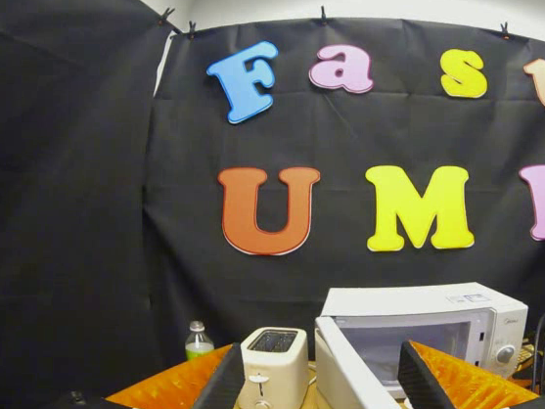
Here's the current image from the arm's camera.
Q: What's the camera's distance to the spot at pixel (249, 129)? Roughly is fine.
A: 97 cm.
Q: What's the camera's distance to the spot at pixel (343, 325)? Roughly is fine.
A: 50 cm.
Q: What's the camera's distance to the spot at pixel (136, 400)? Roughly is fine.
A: 9 cm.
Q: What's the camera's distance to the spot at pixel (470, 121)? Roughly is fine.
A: 85 cm.
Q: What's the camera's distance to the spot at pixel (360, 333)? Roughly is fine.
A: 52 cm.
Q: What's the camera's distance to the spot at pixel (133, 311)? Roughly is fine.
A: 81 cm.
